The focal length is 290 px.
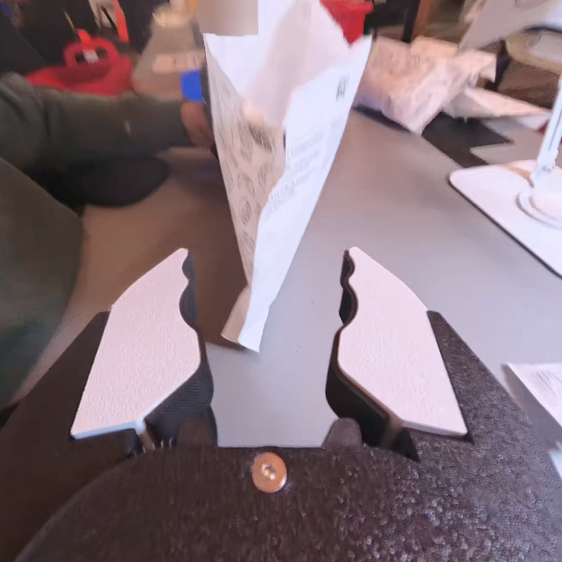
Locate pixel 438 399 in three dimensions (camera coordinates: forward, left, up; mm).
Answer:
(68, -35, -26)

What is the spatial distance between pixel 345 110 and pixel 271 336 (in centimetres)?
18.5

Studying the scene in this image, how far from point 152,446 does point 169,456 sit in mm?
17

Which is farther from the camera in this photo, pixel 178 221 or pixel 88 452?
pixel 178 221

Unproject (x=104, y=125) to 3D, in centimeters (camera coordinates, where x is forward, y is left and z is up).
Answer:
(40.1, 25.6, 22.7)

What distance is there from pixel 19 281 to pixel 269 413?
0.25 meters

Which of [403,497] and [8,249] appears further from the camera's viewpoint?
[8,249]

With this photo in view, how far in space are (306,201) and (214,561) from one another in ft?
0.48

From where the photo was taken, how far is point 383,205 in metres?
0.39

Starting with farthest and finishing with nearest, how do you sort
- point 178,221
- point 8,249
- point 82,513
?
1. point 178,221
2. point 8,249
3. point 82,513

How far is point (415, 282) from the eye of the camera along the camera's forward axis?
11.94 inches

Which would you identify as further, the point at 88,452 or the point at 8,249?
the point at 8,249

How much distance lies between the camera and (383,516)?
0.154 feet

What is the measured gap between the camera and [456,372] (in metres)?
0.07

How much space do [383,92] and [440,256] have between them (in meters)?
0.40

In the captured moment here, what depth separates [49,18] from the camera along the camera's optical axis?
2.88m

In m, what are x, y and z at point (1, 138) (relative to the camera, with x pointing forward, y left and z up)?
(0.340, 0.347, 0.178)

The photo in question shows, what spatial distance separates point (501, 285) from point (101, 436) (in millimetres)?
351

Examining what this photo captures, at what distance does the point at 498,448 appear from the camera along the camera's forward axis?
60mm

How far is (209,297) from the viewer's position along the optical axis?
29.3 centimetres

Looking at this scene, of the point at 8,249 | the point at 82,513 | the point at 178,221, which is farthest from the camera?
the point at 178,221

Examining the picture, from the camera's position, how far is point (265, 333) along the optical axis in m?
0.27

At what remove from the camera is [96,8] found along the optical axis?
3544mm
